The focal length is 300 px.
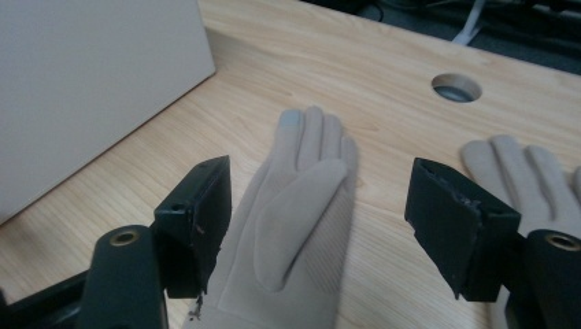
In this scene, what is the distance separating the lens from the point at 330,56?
0.362 m

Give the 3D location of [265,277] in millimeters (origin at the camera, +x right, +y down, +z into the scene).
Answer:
(-17, 77, 201)

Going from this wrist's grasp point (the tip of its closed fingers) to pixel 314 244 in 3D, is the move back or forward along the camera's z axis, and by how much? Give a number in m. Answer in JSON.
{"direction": "forward", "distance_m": 0.098}

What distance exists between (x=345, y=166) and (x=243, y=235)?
0.097 metres

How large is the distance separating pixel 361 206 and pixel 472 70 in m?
0.228

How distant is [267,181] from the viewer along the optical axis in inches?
9.83

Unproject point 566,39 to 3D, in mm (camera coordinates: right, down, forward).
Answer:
(1317, -595, 1413)

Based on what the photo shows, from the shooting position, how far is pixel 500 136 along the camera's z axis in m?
0.255

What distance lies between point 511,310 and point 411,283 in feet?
0.468

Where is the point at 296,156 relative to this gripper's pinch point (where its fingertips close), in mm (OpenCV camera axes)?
(-3, -13, 154)

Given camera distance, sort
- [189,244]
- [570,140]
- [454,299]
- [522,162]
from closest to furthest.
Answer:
[189,244] → [454,299] → [522,162] → [570,140]

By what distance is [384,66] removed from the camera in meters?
0.345

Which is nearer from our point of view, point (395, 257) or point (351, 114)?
point (395, 257)

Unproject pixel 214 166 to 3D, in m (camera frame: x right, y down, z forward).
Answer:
(-0.023, 0.001, 0.092)

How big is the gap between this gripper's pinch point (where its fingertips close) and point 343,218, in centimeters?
11.8

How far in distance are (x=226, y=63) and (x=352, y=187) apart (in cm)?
22.4

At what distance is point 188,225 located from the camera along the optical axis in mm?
68

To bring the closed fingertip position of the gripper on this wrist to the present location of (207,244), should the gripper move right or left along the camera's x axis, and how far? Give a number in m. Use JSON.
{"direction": "left", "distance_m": 0.030}

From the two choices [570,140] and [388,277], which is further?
[570,140]

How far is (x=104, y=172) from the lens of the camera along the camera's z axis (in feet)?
0.864

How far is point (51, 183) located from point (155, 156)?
3.29 inches

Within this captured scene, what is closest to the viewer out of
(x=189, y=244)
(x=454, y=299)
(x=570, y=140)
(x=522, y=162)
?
(x=189, y=244)

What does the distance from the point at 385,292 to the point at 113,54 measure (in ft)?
0.901

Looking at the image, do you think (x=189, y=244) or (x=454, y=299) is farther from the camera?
(x=454, y=299)

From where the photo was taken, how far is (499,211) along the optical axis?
2.60 inches

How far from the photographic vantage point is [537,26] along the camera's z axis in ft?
4.866

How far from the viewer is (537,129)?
274mm
